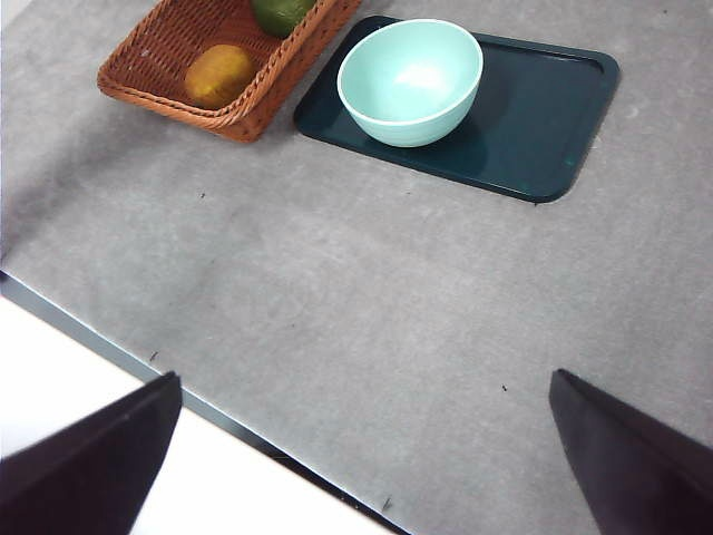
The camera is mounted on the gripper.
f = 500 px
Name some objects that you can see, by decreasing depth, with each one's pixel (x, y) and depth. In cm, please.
- brown wicker basket: [147, 69]; 53.2 cm
- orange-brown fruit: [220, 76]; 47.3 cm
- mint green bowl: [408, 83]; 46.8 cm
- dark green tray: [533, 120]; 43.3 cm

